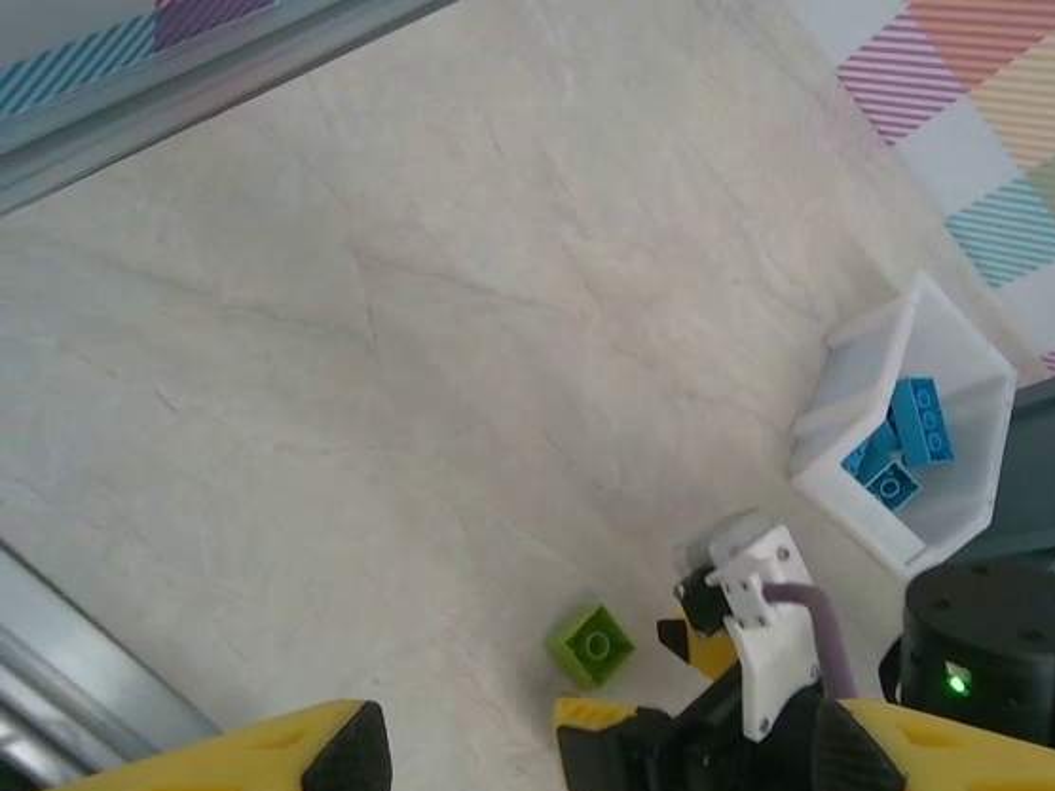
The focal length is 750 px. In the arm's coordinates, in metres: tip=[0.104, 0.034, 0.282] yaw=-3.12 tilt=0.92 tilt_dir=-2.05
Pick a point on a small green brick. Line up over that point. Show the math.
Small green brick: pixel (589, 645)
Going straight down, the gripper lands at: (254, 714)
Error right in the picture: about 0.152 m
Error up in the picture: about 0.033 m
Picture right, in the arm's axes = (cos(yaw), sin(yaw)) = (cos(-3.12), sin(-3.12)) = (-1.000, -0.022)
Picture up, in the arm's axes = (-sin(yaw), cos(yaw)) = (0.022, -1.000)
Move = error right * picture right + error up * picture up = 0.152 * (-1.000, -0.022) + 0.033 * (0.022, -1.000) = (-0.151, -0.036) m
Goal = tip + move = (0.104, 0.034) + (-0.151, -0.036) = (-0.047, -0.002) m
Distance to move = sqrt((-0.151)^2 + (-0.036)^2) = 0.155 m
Lined up to begin with (within 0.02 m)? 0.155 >= 0.02, so no
